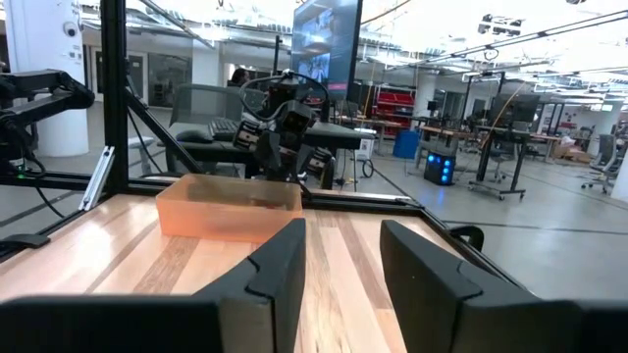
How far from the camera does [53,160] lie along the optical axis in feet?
11.455

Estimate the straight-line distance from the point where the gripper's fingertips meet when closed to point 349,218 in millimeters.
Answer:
647

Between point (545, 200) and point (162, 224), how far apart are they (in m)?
5.511

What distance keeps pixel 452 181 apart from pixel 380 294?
506.0 centimetres

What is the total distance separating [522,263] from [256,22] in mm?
4577

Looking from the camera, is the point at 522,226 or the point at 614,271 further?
the point at 522,226

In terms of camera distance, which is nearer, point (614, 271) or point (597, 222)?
point (614, 271)

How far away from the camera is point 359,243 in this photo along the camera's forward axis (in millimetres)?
615

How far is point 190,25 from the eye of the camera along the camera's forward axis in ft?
15.481

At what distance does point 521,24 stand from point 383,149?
2938 mm

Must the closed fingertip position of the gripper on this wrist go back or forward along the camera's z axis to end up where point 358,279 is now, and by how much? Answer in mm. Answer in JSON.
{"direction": "forward", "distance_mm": 379}

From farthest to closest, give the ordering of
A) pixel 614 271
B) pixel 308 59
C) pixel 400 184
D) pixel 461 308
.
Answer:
pixel 400 184
pixel 614 271
pixel 308 59
pixel 461 308

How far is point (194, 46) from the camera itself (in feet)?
15.742

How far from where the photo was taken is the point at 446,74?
17.568 feet

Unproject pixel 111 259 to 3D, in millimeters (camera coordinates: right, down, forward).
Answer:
(-296, 118, 462)

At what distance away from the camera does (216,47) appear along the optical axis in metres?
4.860

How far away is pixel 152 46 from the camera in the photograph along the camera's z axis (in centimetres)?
466.3

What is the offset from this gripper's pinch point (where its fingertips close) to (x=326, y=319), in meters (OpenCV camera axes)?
(0.004, 0.155, 0.282)

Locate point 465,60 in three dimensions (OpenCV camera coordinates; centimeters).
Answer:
(250.6, -196.1, 524.2)

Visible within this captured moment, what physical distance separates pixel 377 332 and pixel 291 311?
1.128 ft

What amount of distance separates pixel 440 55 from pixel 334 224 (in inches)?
210.89

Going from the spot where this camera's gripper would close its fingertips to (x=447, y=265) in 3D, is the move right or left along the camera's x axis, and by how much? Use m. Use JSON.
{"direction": "right", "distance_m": 0.020}

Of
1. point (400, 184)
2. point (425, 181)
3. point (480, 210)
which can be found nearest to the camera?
point (480, 210)

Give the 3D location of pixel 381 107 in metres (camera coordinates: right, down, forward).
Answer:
(1.163, -1.239, 5.532)

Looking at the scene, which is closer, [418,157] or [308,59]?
[308,59]

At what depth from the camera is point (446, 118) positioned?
525.0cm

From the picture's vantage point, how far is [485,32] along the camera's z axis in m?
5.075
